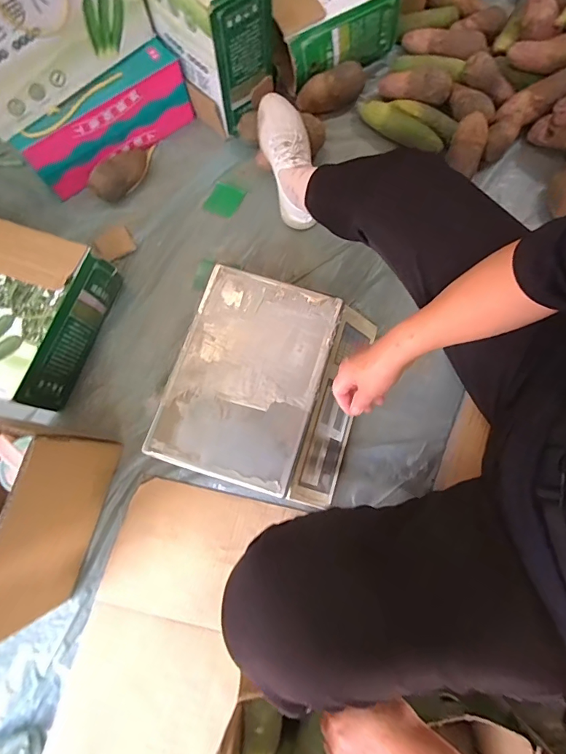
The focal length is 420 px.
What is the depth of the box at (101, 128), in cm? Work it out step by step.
Edge pixels: (32, 169), (181, 66)
Actual span ≈ 35.2 cm
Span in pixels = sqrt((181 - 32)^2 + (169 - 66)^2) = 181 px
Depth = focal length * actual span / span in pixels = 420 * 35.2 / 181 = 81.7 cm
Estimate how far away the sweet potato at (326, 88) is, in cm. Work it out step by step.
Edge pixels: (296, 106), (366, 75)
Actual span ≈ 16.3 cm
Span in pixels = sqrt((366 - 296)^2 + (106 - 75)^2) = 77 px
Depth = focal length * actual span / span in pixels = 420 * 16.3 / 77 = 88.9 cm
